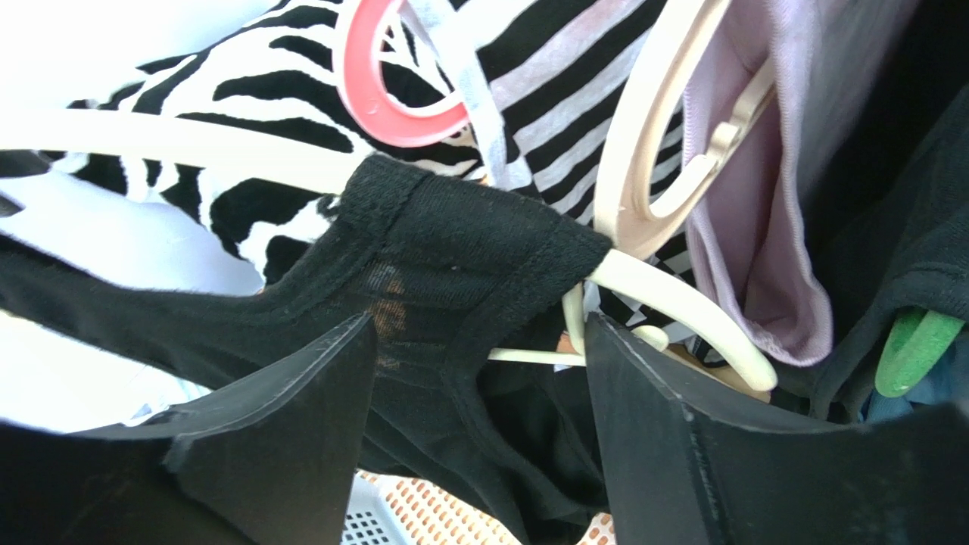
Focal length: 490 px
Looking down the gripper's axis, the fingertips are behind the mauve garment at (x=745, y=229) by 70 mm.
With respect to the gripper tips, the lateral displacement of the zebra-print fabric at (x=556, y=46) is 35 mm to the right.
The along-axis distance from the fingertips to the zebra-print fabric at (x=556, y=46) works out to 134 mm.
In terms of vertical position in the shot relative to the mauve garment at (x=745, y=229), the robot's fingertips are further down.
